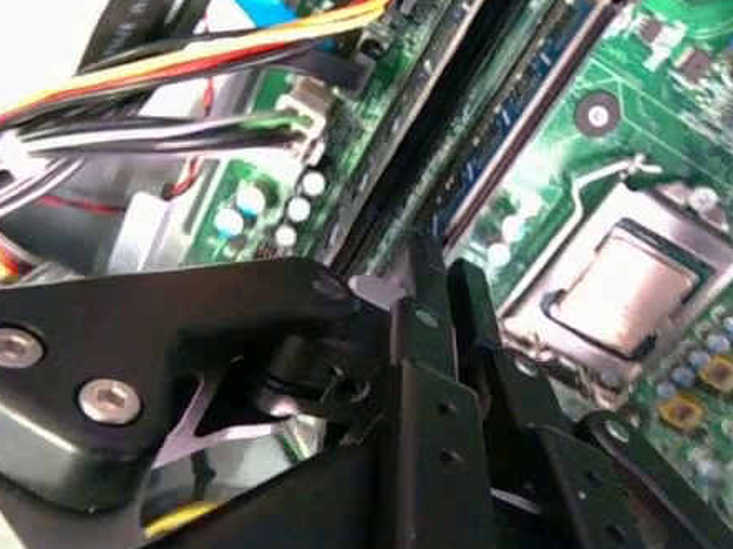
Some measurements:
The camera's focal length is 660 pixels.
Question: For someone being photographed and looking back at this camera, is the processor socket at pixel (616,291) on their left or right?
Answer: Left.

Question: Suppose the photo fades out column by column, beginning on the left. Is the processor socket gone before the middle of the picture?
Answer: No.

